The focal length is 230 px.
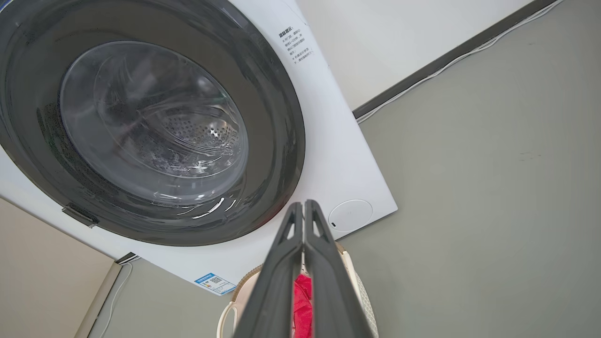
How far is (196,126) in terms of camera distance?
1.418 feet

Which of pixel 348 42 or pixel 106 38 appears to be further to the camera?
pixel 348 42

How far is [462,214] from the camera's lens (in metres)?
0.483

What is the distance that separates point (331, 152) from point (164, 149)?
1.081ft

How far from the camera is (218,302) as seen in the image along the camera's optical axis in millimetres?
711

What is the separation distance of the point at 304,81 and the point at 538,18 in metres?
0.899

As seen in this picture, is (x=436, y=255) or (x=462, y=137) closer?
(x=436, y=255)

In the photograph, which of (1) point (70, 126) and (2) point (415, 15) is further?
(2) point (415, 15)

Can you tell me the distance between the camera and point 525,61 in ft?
2.042

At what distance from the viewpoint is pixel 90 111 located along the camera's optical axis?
382 mm

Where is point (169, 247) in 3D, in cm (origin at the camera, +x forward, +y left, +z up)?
(55.0, 31.5, -18.7)

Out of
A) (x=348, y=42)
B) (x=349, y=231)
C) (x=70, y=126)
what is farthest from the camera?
(x=348, y=42)

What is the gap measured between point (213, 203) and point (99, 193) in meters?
0.213

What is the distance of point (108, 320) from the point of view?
105.1cm

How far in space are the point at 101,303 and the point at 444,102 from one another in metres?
1.858

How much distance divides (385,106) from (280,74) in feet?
2.141

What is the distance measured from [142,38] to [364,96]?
0.727 m

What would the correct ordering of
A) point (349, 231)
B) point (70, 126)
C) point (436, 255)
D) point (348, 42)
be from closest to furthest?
1. point (70, 126)
2. point (436, 255)
3. point (349, 231)
4. point (348, 42)

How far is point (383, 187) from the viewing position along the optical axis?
20.11 inches

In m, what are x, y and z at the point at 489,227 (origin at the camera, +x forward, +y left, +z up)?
(0.439, -0.366, -0.113)

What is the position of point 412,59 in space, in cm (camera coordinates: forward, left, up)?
(79.4, -39.0, 38.5)

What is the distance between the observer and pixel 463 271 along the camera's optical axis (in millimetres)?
419

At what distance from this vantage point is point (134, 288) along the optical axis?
1097 mm
